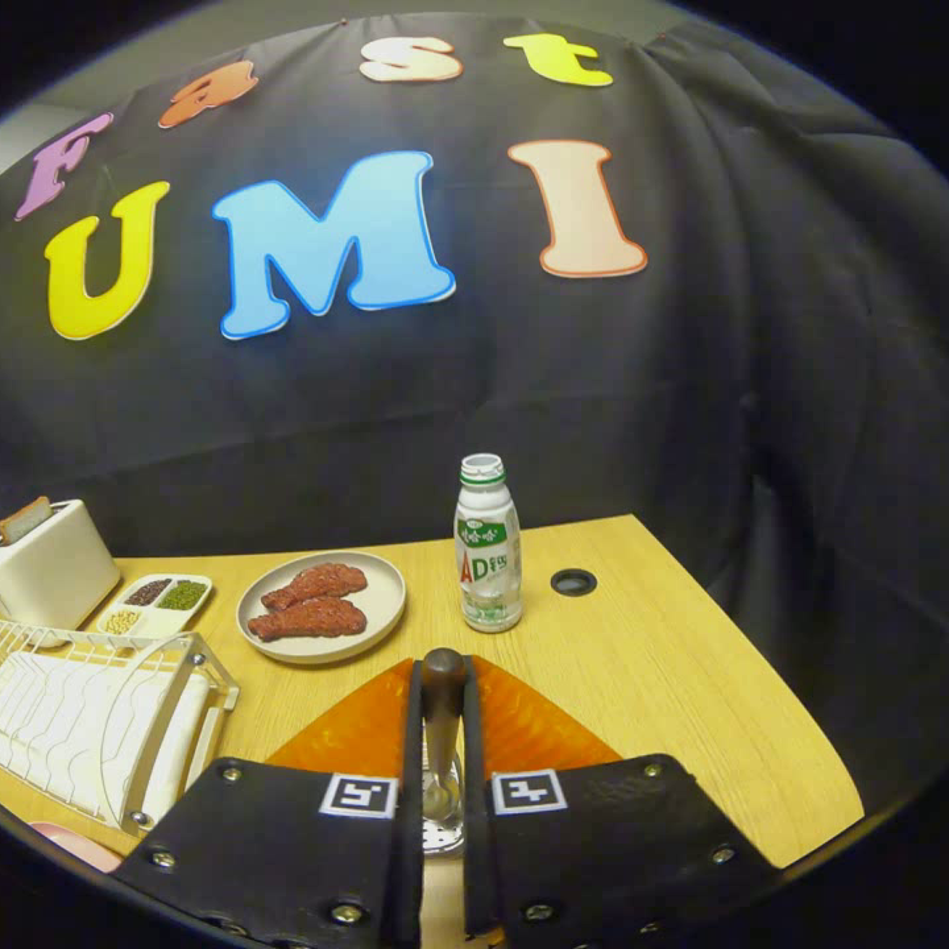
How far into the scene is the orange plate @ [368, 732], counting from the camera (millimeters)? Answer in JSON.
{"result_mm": 88}
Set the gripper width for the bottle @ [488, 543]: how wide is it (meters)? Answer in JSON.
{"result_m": 0.059}
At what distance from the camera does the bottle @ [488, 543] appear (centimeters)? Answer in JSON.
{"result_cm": 38.2}
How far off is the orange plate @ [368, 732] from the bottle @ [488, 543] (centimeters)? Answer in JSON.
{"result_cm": 30.0}
